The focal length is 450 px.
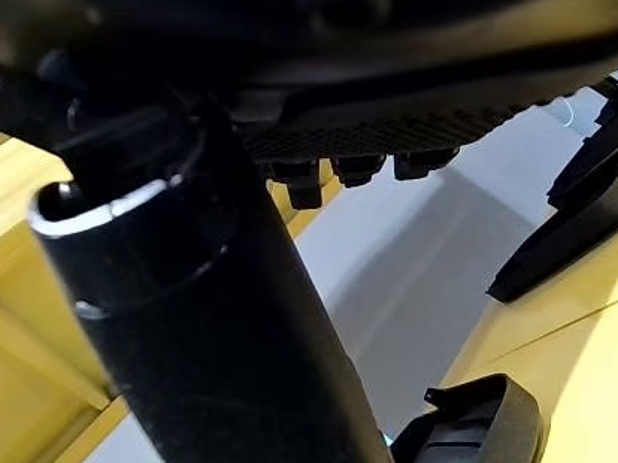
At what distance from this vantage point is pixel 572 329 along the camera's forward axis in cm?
41.6

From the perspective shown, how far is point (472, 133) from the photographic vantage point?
0.08 metres

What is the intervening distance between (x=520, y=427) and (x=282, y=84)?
1.146 feet

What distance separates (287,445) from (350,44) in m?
0.05

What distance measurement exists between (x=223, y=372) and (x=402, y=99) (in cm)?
4.4

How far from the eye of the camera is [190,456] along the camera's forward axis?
0.194 ft

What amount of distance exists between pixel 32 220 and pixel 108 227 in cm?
1.2

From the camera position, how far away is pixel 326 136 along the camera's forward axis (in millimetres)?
73

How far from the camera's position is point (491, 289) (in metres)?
0.67

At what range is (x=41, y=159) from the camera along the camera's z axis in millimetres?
270

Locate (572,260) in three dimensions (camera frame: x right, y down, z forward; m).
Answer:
(0.315, 0.035, 0.544)

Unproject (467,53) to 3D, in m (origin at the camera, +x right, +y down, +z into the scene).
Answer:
(0.020, -0.022, 0.059)

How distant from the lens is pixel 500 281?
0.66 meters

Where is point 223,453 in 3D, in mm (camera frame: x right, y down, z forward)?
(-12, 30, 59)

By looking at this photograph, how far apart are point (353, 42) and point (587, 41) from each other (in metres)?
0.03

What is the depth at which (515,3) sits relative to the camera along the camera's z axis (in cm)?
5.4

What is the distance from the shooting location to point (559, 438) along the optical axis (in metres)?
0.31

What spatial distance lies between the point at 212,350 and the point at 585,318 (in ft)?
1.45
